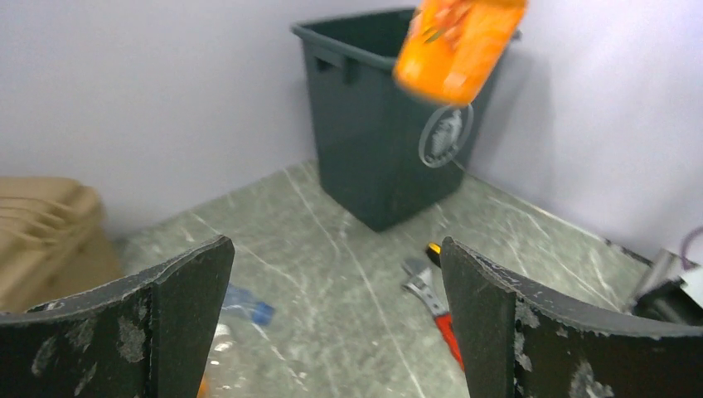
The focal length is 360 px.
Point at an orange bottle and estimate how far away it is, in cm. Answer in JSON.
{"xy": [462, 29], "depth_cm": 23.0}
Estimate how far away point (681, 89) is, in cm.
55.4
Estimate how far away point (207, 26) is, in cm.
62.5
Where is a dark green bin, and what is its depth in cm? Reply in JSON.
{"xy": [372, 119], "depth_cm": 54.9}
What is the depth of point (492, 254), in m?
0.661
